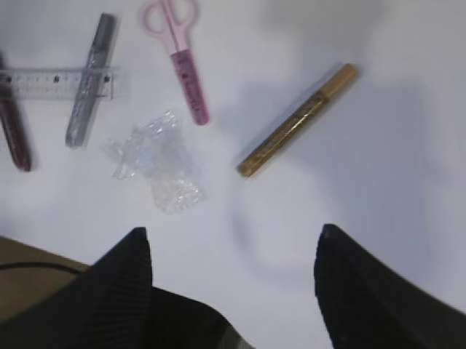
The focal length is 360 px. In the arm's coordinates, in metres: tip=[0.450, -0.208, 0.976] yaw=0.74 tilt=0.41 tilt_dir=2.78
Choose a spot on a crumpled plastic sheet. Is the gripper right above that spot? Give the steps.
Crumpled plastic sheet: pixel (156, 167)
Spot straight below the gripper: (268, 175)
Offset right in the image ~ -0.101 m
Offset up in the image ~ 0.005 m
Image right, in the arm's axes = (cos(yaw), sin(yaw)) = (cos(0.74), sin(0.74)) = (0.738, 0.674)
Image up, in the arm's axes = (-sin(yaw), cos(yaw)) = (-0.674, 0.738)
Move = offset right * image right + offset up * image up = -0.101 * (0.738, 0.674) + 0.005 * (-0.674, 0.738) = (-0.078, -0.064) m
Goal = tip + move = (0.450, -0.208) + (-0.078, -0.064) = (0.372, -0.272) m
Distance to move = sqrt((-0.078)**2 + (-0.064)**2) = 0.101 m
Lined up (within 0.02 m)? 0.101 >= 0.02, so no
